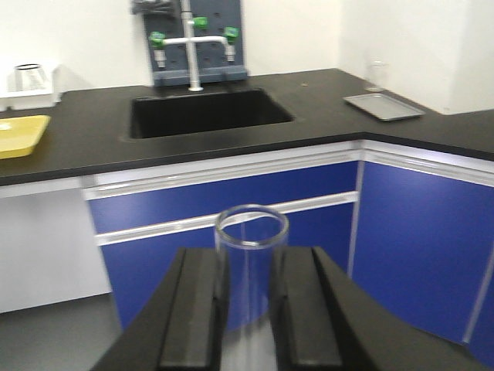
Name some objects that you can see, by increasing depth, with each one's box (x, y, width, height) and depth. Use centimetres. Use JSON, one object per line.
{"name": "yellow tray", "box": [0, 115, 50, 44], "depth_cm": 112.0}
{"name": "blue cabinet", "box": [90, 162, 267, 165], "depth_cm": 113.0}
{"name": "blue cabinet", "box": [353, 163, 141, 179], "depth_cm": 117.1}
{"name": "white faucet", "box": [149, 0, 89, 91], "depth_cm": 122.7}
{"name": "silver tray", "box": [343, 94, 82, 27], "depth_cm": 123.8}
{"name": "white dish rack", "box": [0, 61, 61, 50], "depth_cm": 131.7}
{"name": "clear glass cup", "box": [15, 63, 32, 28], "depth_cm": 138.0}
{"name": "clear glass cup", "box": [364, 60, 24, 32], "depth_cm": 141.9}
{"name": "black sink", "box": [130, 89, 163, 49], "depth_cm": 145.8}

